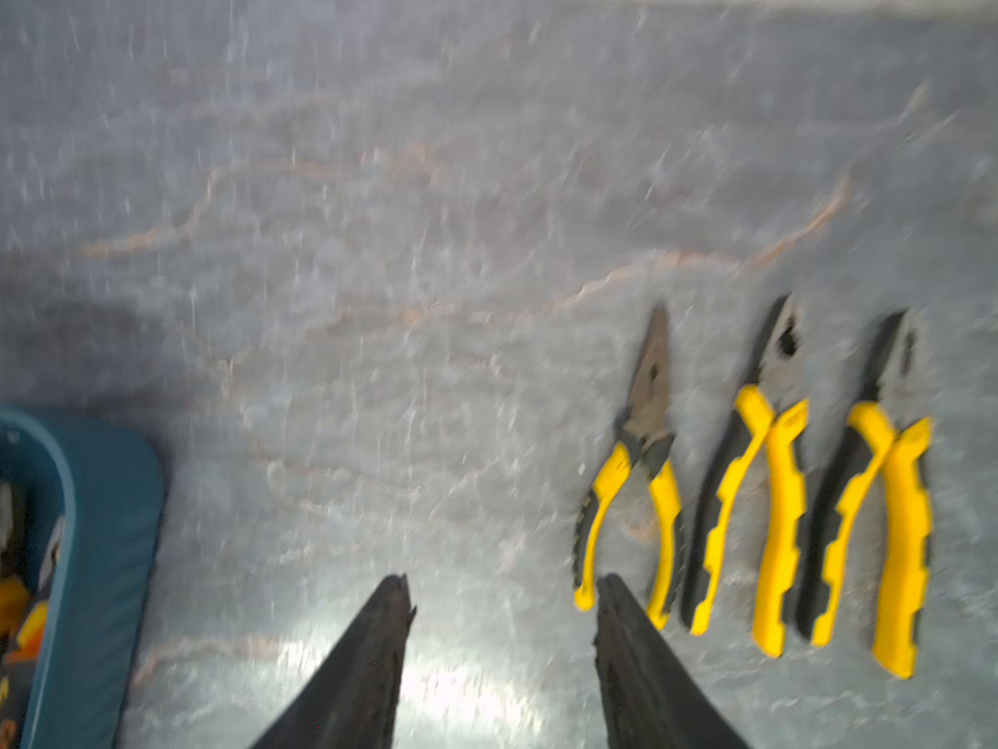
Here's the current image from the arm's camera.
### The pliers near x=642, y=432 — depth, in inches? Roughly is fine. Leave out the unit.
9

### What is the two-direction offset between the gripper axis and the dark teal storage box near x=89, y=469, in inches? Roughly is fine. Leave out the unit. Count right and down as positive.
[-8, 2]

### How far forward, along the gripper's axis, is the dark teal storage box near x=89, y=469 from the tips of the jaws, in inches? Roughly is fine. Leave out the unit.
4

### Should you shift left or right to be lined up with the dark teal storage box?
left

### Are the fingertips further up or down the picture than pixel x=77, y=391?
down

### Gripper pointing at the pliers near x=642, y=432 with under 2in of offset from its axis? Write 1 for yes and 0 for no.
0

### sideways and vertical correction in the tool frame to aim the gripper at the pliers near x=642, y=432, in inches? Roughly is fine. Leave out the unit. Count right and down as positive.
[3, 2]

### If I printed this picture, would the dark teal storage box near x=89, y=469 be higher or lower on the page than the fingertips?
higher

